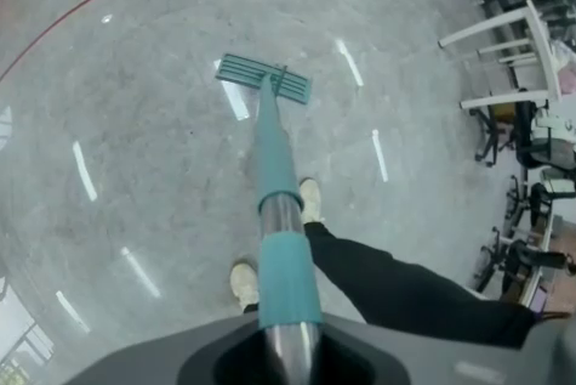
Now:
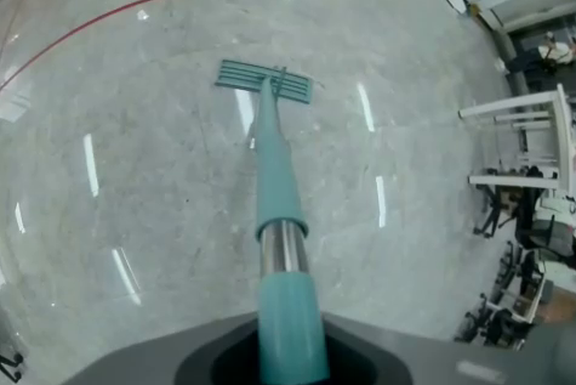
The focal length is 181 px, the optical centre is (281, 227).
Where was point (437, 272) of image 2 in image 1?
[447, 197]
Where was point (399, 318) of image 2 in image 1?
[418, 245]
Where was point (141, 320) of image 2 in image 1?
[158, 269]
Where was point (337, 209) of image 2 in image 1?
[337, 126]
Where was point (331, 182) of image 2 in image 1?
[326, 101]
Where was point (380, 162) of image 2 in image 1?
[369, 82]
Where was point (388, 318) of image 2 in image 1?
[408, 245]
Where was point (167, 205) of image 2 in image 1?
[173, 139]
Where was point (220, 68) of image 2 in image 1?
[205, 18]
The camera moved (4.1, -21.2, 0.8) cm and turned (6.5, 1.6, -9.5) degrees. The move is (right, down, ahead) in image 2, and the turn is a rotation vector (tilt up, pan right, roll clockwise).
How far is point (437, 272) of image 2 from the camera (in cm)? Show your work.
In image 1: (447, 197)
Lens distortion: too large to triangulate
Estimated depth ≈ 98.8 cm
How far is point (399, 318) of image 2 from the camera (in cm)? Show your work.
In image 1: (418, 245)
Lens distortion: too large to triangulate
Estimated depth ≈ 94.5 cm
